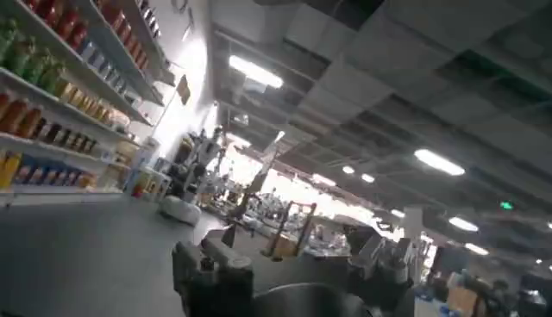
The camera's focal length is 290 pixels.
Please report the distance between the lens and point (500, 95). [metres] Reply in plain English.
Looks like 3.71 metres.
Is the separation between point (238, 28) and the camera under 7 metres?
Yes
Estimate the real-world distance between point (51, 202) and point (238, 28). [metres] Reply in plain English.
The distance is about 4.33 metres.
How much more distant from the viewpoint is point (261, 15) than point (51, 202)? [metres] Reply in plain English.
2.16 metres, approximately.
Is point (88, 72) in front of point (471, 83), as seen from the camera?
Yes
